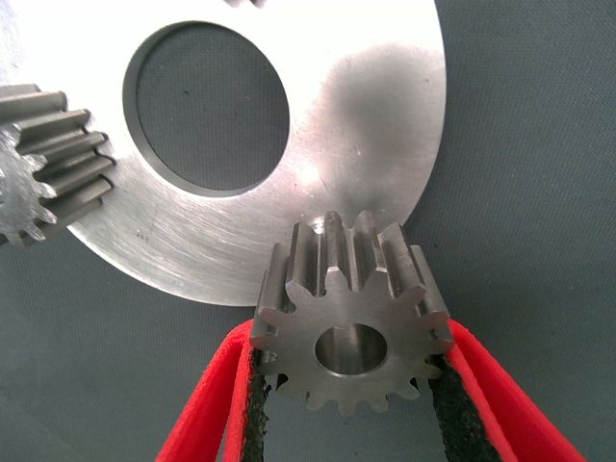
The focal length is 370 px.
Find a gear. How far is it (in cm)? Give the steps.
Pixel: (351, 315)
Edge pixels: (255, 313), (448, 313)
Span in pixels = 448 - 255 = 193 px
Real span ≈ 3.8 cm
Distance from the camera = focal length * real span / span in pixels = 370 * 3.8 / 193 = 7.3 cm
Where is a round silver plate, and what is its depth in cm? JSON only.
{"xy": [360, 64], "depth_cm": 9.8}
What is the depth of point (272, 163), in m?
0.12
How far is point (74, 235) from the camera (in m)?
0.14
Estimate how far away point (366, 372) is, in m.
0.08
